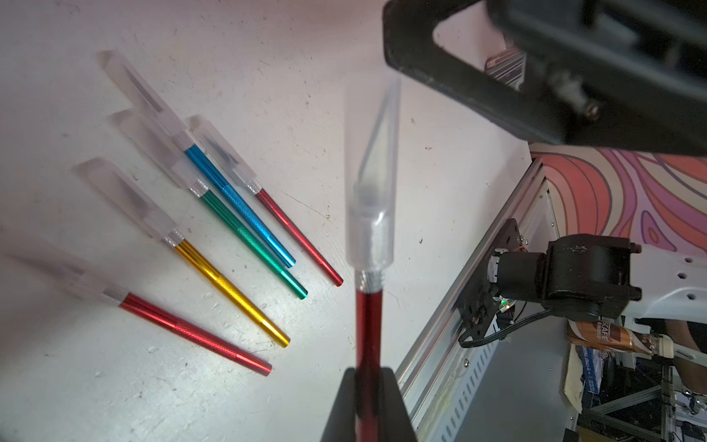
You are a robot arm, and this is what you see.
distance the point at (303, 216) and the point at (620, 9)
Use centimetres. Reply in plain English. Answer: The segment joining the point at (303, 216) and the point at (620, 9) has a length of 19.0 cm.
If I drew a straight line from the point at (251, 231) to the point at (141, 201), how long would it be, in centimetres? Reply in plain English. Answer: From the point at (251, 231) to the point at (141, 201) it is 5.9 cm.
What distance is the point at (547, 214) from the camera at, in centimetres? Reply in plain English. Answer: In camera coordinates, the point at (547, 214) has a depth of 56.6 cm.
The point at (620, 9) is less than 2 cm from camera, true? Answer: No.
